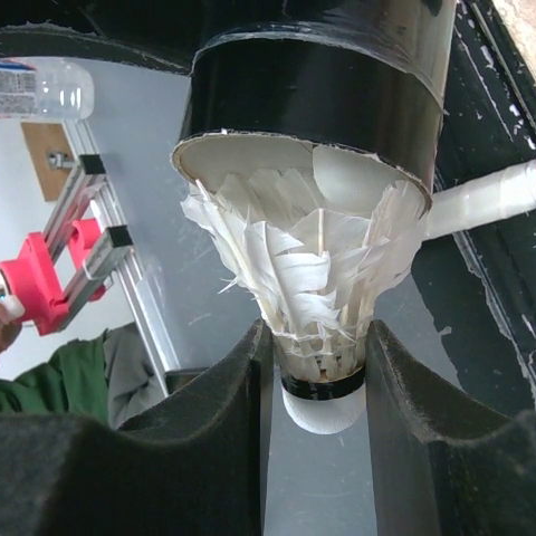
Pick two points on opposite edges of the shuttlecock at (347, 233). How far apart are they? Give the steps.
Real size ≈ 4.7 cm
Endpoints: (251, 292), (419, 189)
Size in the image = √((419 - 251)² + (292 - 189)²) = 197 px
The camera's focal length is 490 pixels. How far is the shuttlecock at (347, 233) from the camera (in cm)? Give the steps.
Distance from the camera = focal length · real size / size in the image = 490 · 4.7 / 197 = 11.7 cm
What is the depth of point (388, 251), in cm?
11.5
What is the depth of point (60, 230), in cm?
77.4
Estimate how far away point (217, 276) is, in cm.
51.5
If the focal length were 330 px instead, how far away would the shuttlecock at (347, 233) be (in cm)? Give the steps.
Distance from the camera = focal length · real size / size in the image = 330 · 4.7 / 197 = 7.9 cm
